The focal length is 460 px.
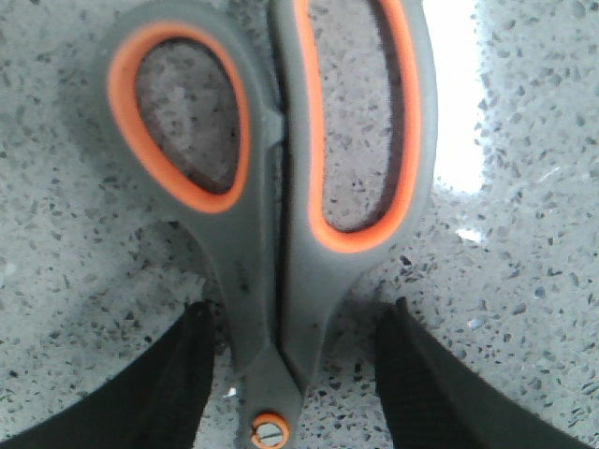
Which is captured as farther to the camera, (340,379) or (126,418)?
(340,379)

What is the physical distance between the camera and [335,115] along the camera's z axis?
11.5 centimetres

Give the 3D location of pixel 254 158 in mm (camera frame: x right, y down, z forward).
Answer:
(-11, -11, 108)

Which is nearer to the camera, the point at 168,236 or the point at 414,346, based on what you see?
the point at 414,346

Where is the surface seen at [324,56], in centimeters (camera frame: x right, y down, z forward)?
(0.6, -3.6, 11.2)

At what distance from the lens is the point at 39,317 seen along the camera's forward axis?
13.1 centimetres

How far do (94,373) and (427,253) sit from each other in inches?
3.93

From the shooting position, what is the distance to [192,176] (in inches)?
4.74

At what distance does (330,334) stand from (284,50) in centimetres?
7.6

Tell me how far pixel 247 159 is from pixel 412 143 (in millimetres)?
38

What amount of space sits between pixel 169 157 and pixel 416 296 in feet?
0.245

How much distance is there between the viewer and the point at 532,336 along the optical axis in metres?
0.125

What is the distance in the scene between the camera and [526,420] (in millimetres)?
70

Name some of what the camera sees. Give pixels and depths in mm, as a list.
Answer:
- pivot screw (270,433): 126 mm

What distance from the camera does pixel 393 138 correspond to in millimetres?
115

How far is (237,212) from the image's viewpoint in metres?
0.111

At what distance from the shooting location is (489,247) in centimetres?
12.0

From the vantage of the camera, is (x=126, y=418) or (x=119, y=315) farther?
(x=119, y=315)
